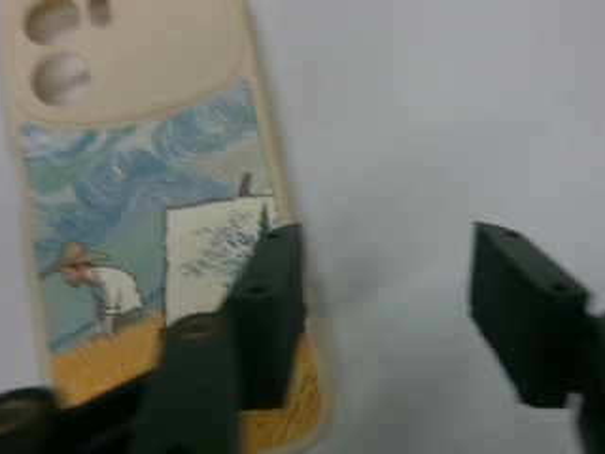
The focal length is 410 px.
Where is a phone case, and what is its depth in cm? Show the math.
Pixel: (142, 133)
Edge pixels: (23, 205), (280, 168)
Size in pixels = sqrt((280 - 23)**2 + (205 - 168)**2) = 260 px
Physical size ~ 8.4 cm
Distance from the camera = focal length * physical size / size in pixels = 410 * 8.4 / 260 = 13.2 cm
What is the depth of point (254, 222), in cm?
13.8
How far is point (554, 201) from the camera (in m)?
0.15
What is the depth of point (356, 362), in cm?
13.4
